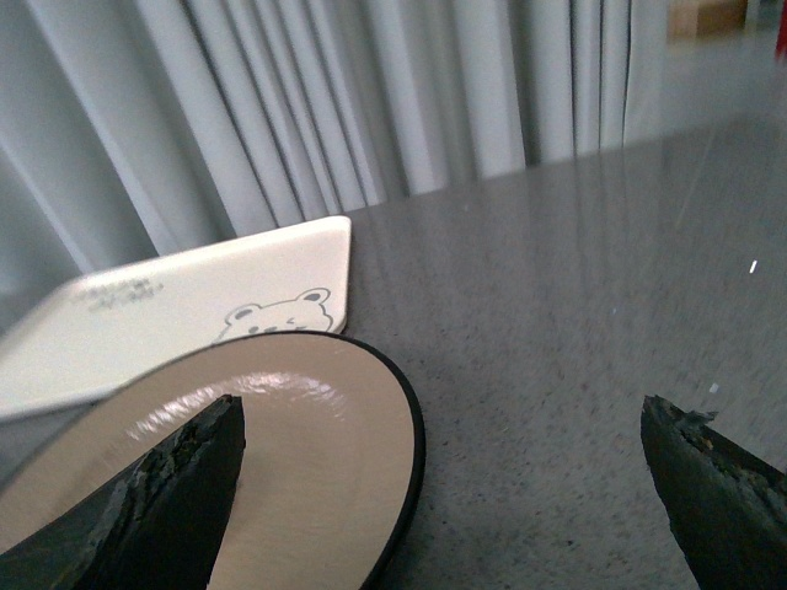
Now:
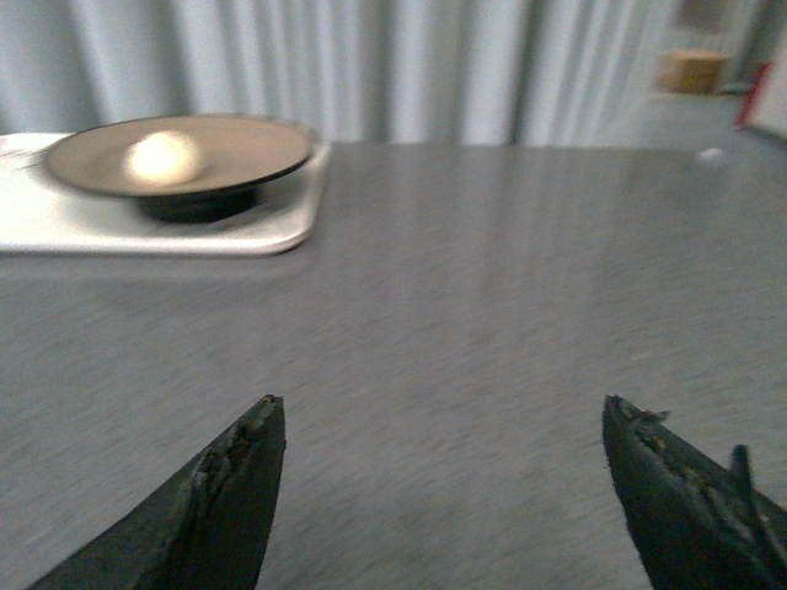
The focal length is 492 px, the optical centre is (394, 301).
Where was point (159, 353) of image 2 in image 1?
hidden
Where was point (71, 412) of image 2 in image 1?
hidden
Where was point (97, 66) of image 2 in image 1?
[131, 200]
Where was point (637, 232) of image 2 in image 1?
[688, 228]
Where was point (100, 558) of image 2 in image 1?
on the gripper
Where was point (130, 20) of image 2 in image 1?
[151, 151]
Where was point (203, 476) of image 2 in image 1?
on the gripper
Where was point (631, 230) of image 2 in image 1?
[681, 227]
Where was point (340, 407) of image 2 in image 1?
hidden
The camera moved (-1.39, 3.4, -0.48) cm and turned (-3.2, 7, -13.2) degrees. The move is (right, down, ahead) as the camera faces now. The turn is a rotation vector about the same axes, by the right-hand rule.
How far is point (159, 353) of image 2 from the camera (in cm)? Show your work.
In image 1: hidden, so can't triangulate
Depth by eye ≈ 29.3 cm
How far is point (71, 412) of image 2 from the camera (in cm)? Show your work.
In image 1: hidden, so can't triangulate
Depth by eye ≈ 24.8 cm
